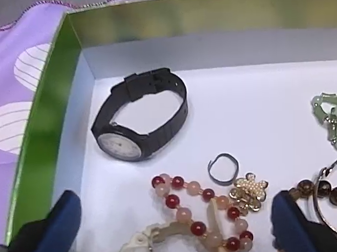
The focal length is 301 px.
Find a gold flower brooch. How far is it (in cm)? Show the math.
Pixel: (248, 193)
Endpoints: (238, 209), (256, 179)
Apparent size = √((256 − 238)² + (209 − 179)²) = 35 px
Physical size ≈ 2.1 cm
Distance from the camera = focal length × physical size ÷ apparent size = 301 × 2.1 ÷ 35 = 18.1 cm
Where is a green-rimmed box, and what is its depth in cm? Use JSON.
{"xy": [38, 117], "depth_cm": 14.7}
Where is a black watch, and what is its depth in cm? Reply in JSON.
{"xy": [143, 120], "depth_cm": 21.9}
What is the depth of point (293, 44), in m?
0.220
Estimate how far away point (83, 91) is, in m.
0.215
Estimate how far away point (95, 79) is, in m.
0.242
